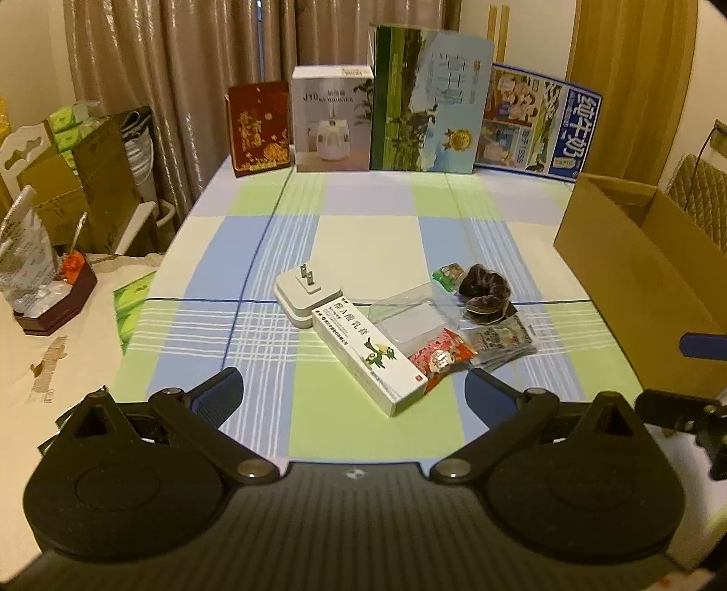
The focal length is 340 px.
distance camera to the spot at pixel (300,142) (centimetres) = 55.3
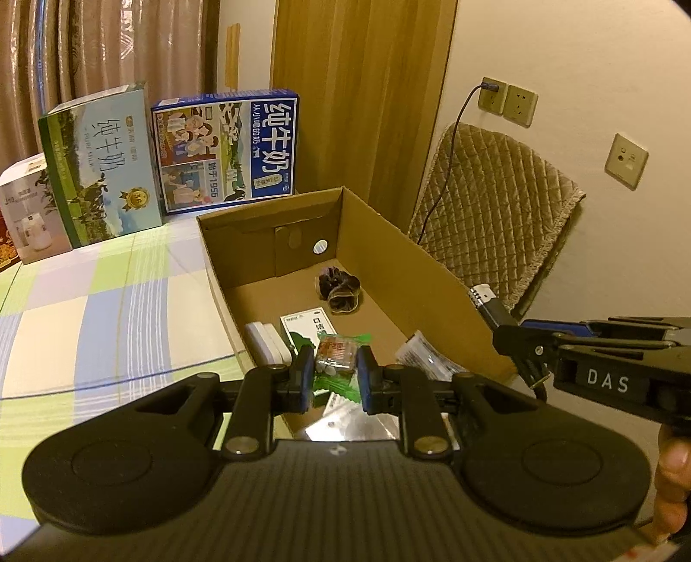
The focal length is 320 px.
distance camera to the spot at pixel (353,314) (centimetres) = 45.0
